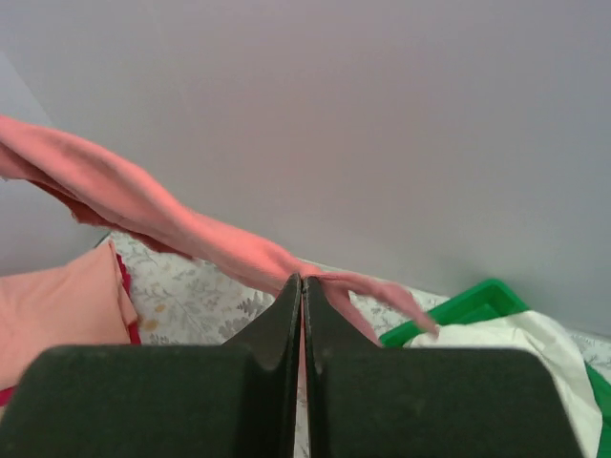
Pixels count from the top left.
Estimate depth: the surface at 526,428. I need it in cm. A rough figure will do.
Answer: roughly 3 cm
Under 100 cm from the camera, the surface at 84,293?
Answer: yes
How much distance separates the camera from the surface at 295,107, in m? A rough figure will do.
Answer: roughly 0.57 m
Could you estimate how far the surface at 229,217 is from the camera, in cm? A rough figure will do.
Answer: roughly 85 cm
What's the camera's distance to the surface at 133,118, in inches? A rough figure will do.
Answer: roughly 29 in
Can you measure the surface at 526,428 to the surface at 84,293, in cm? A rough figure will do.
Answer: roughly 82 cm
